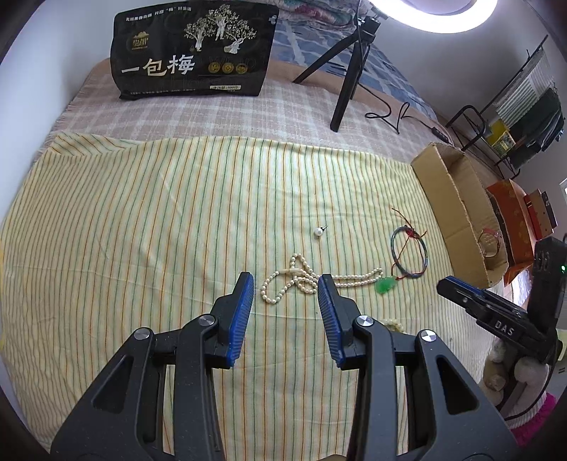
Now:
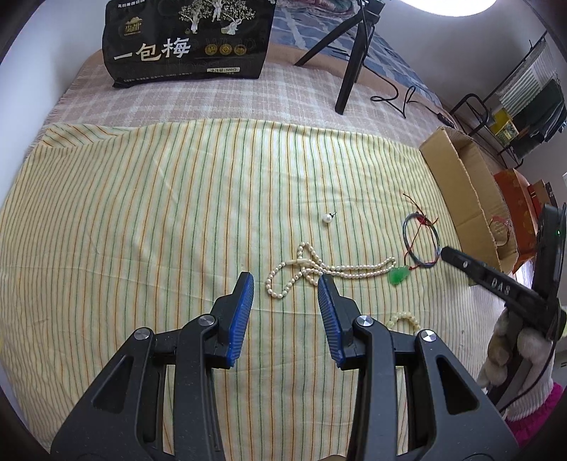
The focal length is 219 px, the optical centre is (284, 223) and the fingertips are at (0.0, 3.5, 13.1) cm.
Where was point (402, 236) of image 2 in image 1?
[390, 248]
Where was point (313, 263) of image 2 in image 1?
[304, 273]
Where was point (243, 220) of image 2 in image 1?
[241, 232]
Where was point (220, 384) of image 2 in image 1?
[218, 382]
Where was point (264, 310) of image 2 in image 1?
[259, 313]
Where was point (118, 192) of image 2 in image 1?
[126, 203]
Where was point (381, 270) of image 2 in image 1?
[368, 280]
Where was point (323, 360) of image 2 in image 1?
[312, 361]
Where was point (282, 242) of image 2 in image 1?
[276, 252]
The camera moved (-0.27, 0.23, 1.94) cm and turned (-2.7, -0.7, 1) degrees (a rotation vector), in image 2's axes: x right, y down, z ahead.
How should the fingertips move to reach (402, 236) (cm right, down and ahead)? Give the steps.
In image 1: (390, 248)
Lens distortion: too large to triangulate
Depth ≈ 22.7 cm
Right of the camera ≈ 13.7 cm
Down from the camera ≈ 1.5 cm
Offset = (right, down, depth) - fingertips = (13.7, 1.5, 22.7) - (0.0, 3.5, 13.1) = (13.7, -2.0, 9.6) cm
Between the fingers? no
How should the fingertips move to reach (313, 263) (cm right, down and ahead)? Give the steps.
In image 1: (304, 273)
Lens distortion: small
Without the rotation = (304, 273) rotated by (2.7, 0.7, -1) degrees = (307, 262)
Parallax in x = 307 - 313 = -6 px, too small to triangulate
Depth ≈ 18.5 cm
Right of the camera = (x - centre x) * depth / focal length = (313 - 284) * 18.5 / 219 = 2.4 cm
Down from the camera = (y - centre y) * depth / focal length = (263 - 223) * 18.5 / 219 = 3.4 cm
Offset = (right, down, depth) - fingertips = (2.4, 3.4, 18.5) - (0.0, 3.5, 13.1) = (2.4, -0.1, 5.4) cm
Between the fingers? no
